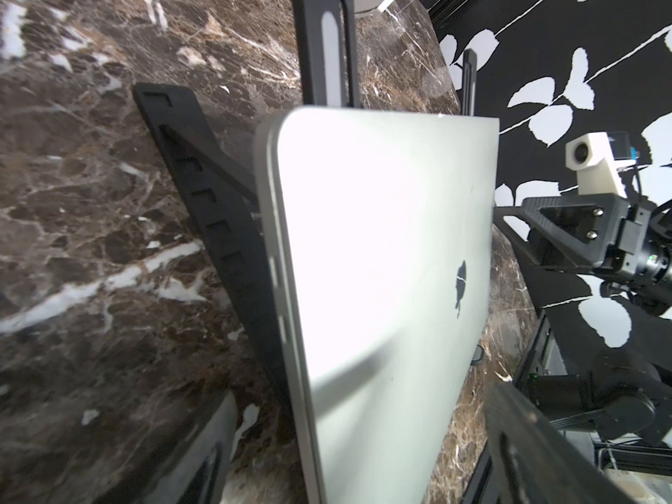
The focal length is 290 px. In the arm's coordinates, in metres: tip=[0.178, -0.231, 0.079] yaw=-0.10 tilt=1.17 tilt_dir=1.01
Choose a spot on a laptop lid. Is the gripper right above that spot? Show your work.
Laptop lid: pixel (371, 258)
Spot straight below the gripper: (352, 403)
Offset right in the image ≈ -0.012 m (as if seen from straight overhead; perspective puts the point's pixel right of the landing spot)
Offset up in the image ≈ 0.040 m
Image right, in the arm's axes = (cos(yaw), sin(yaw)) = (cos(-0.10), sin(-0.10)) = (0.995, -0.100)
Image up, in the arm's axes = (-sin(yaw), cos(yaw)) = (0.100, 0.995)
Move = offset right × image right + offset up × image up = -0.012 × (0.995, -0.100) + 0.040 × (0.100, 0.995) = (-0.008, 0.041) m
Goal = tip + move = (0.178, -0.231) + (-0.008, 0.041) = (0.170, -0.190) m
Length of the move = √((-0.008)² + 0.041²) = 0.042 m
Lined up (within 0.02 m)? 0.042 ≥ 0.02, so no
